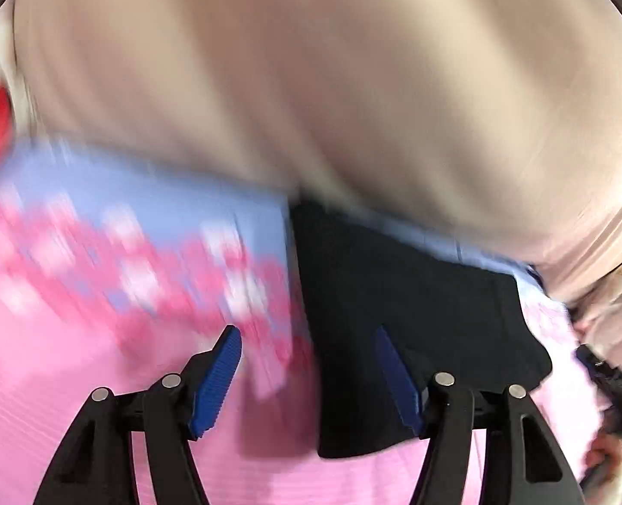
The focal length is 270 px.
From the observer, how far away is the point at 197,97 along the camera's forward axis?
0.643 ft

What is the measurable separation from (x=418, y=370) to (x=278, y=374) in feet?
0.41

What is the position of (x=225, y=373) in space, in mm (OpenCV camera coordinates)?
(-34, 48, 94)

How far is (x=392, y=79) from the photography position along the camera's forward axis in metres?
0.15

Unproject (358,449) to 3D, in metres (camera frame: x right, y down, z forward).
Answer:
(0.030, 0.124, 0.132)

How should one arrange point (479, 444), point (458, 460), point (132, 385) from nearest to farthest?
point (458, 460) < point (132, 385) < point (479, 444)

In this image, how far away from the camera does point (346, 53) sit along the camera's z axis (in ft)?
0.45

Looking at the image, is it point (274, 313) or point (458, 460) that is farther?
point (274, 313)

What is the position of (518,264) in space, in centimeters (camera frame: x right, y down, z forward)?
(43.4, 2.2, 42.8)

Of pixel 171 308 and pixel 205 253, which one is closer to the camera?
pixel 171 308

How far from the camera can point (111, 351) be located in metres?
0.14

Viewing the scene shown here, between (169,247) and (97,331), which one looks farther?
(169,247)

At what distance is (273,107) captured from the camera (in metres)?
0.20

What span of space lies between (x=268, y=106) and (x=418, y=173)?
0.14 m

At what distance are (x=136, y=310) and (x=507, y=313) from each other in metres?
0.38

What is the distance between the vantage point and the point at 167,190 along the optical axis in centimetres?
27.2

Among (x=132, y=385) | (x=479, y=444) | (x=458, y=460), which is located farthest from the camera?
(x=479, y=444)

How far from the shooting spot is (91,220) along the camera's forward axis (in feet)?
0.67

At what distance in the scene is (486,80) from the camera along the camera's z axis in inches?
5.15

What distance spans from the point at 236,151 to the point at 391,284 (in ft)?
0.65

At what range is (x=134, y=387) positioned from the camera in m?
0.13

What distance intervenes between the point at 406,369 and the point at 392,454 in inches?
5.37

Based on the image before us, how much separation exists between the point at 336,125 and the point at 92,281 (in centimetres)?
24.2
